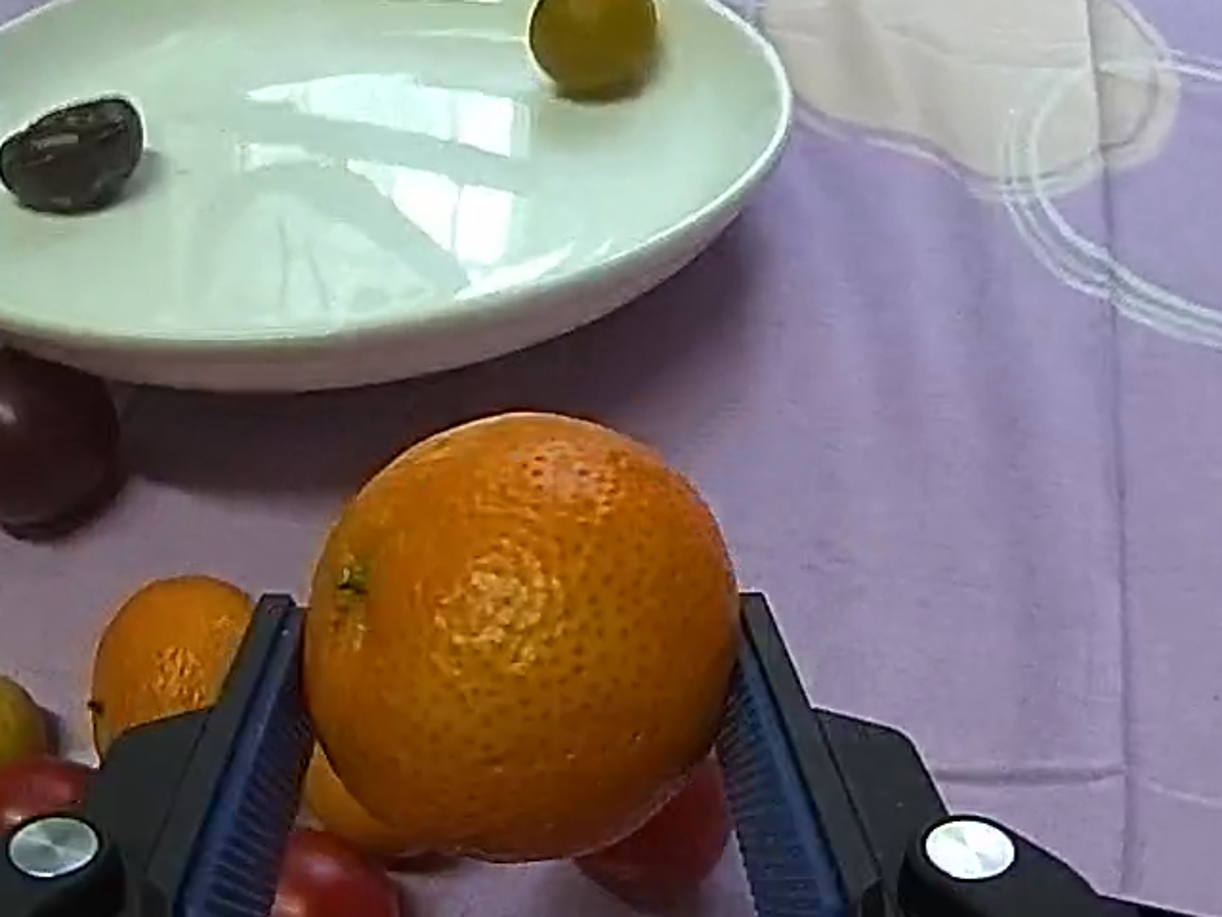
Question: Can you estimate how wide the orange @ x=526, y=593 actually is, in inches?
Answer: Roughly 1.5 in

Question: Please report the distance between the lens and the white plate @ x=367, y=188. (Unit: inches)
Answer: Roughly 13.3 in

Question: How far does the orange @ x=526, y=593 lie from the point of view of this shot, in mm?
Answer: Roughly 97 mm

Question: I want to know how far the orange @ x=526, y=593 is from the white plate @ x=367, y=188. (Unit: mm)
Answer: Roughly 252 mm

